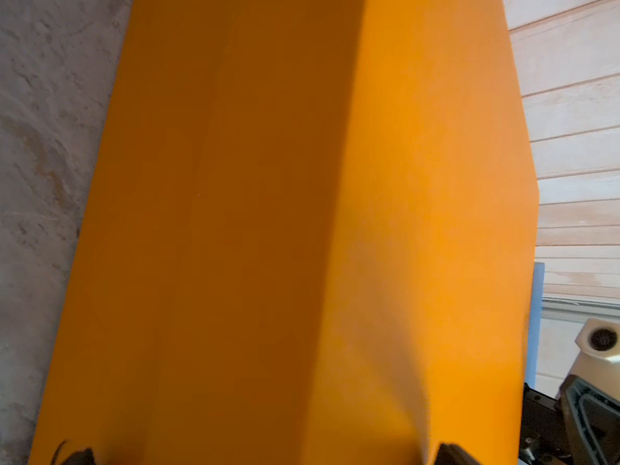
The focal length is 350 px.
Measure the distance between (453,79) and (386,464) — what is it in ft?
0.35

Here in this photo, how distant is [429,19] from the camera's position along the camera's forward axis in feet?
0.34

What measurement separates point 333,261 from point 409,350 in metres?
0.04

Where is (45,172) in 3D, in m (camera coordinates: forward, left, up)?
(0.121, 0.099, 0.021)

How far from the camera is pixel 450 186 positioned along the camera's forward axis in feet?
0.39

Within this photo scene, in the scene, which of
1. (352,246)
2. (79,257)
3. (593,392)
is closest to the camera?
(352,246)

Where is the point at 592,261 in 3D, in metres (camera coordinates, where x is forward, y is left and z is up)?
(0.631, -0.457, -0.048)

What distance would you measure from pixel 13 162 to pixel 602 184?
56.0 centimetres

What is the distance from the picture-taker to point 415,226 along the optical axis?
3.80 inches

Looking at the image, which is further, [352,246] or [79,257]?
[79,257]

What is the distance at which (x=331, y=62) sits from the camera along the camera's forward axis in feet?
0.24

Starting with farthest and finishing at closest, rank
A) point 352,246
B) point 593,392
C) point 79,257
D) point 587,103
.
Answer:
point 587,103, point 593,392, point 79,257, point 352,246

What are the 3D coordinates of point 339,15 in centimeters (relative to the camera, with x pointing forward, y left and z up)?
(7.5, -0.5, 4.0)

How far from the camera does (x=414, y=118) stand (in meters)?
0.10

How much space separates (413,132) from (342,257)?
0.04 metres

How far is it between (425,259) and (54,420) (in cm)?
12.8

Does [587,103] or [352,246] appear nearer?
[352,246]

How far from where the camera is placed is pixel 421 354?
0.10m

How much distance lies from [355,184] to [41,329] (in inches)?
4.97

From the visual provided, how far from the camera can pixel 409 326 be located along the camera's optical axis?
0.09 metres

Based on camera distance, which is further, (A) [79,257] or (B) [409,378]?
(A) [79,257]

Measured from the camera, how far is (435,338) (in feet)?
0.36

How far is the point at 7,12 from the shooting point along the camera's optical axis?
114 millimetres
